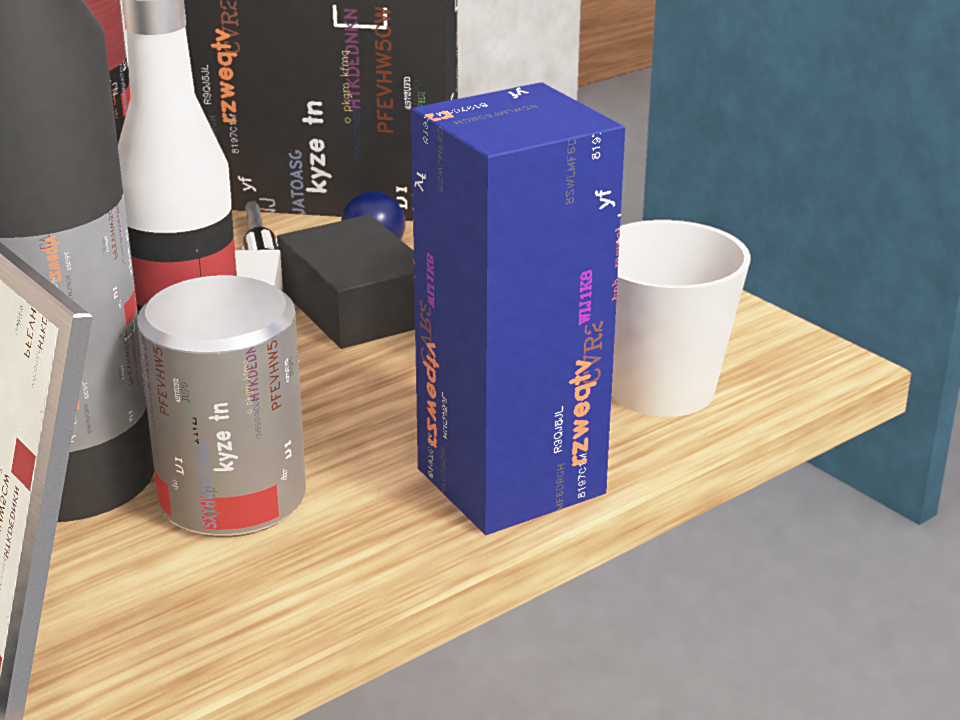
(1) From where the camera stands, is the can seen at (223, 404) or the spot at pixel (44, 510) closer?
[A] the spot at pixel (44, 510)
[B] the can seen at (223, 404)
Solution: A
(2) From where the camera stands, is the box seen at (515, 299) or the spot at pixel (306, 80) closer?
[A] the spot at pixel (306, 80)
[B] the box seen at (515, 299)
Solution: B
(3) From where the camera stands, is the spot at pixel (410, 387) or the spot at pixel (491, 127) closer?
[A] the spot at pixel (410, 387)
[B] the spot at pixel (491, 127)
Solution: B
